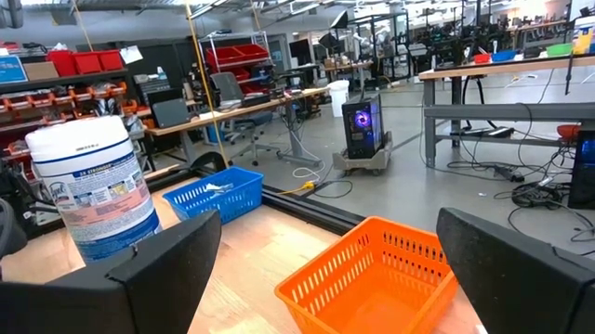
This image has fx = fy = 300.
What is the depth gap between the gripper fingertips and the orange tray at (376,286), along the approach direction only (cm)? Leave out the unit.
16.1
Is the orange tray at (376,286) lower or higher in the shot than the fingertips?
lower
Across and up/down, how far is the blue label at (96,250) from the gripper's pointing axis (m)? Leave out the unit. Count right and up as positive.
[-0.231, -0.140]
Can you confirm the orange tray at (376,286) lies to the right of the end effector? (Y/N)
Y
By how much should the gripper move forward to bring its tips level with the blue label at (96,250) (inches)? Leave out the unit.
6.8
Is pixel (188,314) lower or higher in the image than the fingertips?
lower
